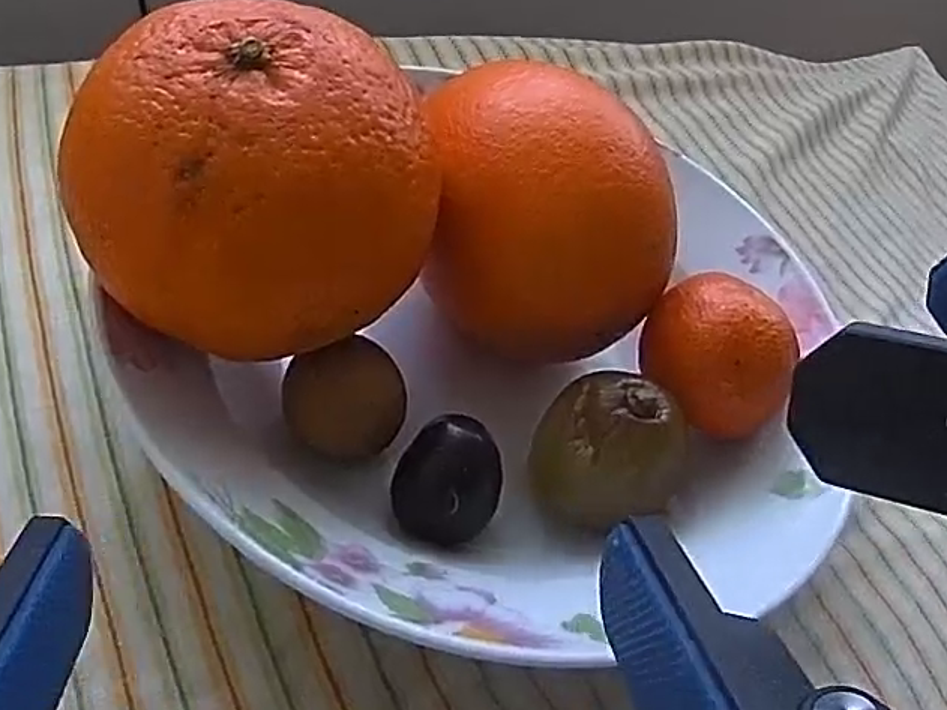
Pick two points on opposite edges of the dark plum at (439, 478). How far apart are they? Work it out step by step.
Real size ≈ 2.1 cm
Endpoints: (395, 467), (499, 493)
Size in the image = √((499 - 395)² + (493 - 467)²) = 107 px
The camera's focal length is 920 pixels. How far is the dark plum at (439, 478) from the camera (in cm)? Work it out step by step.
Distance = focal length × real size / size in the image = 920 × 2.1 / 107 = 18.1 cm
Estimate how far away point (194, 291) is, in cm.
15.7
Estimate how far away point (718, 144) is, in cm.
33.1
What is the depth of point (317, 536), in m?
0.157
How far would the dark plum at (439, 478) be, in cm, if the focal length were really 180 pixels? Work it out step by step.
Distance = focal length × real size / size in the image = 180 × 2.1 / 107 = 3.5 cm
